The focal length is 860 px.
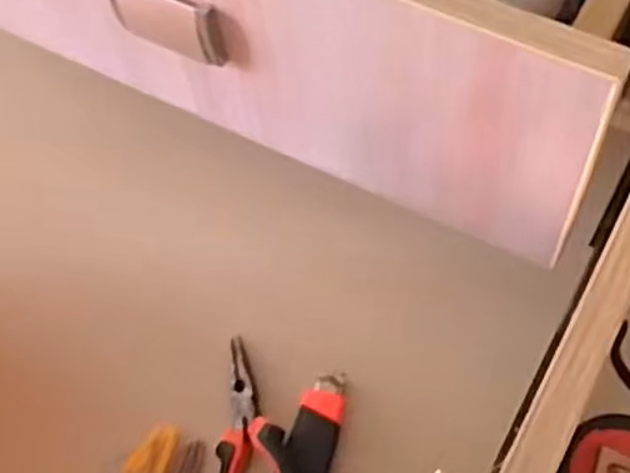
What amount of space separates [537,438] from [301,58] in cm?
24.0

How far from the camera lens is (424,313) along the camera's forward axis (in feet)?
2.88

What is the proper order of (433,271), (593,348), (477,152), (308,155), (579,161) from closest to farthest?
(593,348) < (579,161) < (477,152) < (308,155) < (433,271)

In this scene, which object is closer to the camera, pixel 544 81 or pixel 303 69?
pixel 544 81

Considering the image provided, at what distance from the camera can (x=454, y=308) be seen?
872 millimetres

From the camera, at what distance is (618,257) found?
371 mm

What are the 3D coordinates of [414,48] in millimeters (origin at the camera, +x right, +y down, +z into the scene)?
(48, -89, 407)

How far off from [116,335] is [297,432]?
0.32 m

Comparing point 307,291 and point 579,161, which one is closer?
point 579,161

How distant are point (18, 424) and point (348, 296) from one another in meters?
0.33

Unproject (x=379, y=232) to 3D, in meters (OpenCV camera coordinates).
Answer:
(0.068, -0.004, 0.881)

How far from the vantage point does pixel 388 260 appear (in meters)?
0.89

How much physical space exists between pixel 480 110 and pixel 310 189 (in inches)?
17.89

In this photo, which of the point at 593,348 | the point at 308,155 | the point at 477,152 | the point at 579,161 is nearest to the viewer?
the point at 593,348

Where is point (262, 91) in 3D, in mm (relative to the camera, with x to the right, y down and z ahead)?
(-30, -86, 518)

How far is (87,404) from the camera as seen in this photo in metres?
0.82

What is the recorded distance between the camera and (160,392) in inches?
33.53

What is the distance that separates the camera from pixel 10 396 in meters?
0.77

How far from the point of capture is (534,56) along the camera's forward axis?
0.37 meters

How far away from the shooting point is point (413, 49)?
40.8cm

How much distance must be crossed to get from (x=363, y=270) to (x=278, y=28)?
461 millimetres

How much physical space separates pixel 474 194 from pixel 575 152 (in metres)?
0.09

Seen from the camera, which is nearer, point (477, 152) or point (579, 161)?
point (579, 161)
